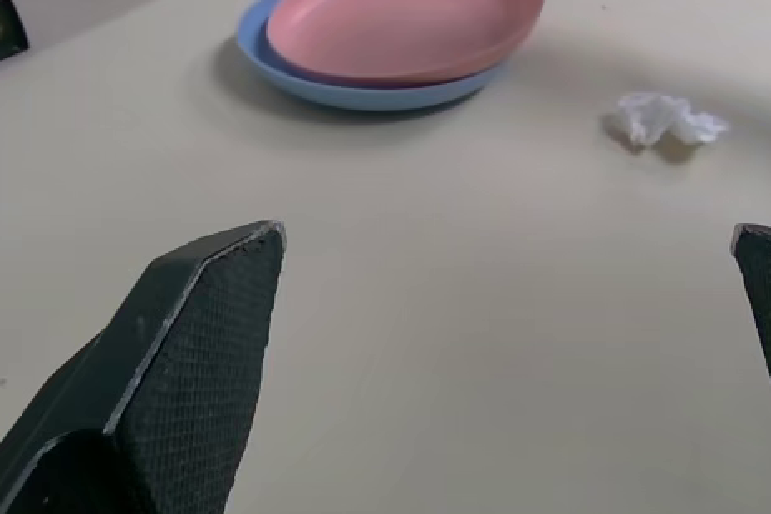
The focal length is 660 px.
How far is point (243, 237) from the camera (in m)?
0.09
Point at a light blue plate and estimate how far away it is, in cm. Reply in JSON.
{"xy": [368, 100], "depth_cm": 38.7}
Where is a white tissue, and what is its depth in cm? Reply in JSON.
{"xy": [648, 117], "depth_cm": 39.5}
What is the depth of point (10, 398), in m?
0.23
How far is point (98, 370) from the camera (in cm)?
6.3
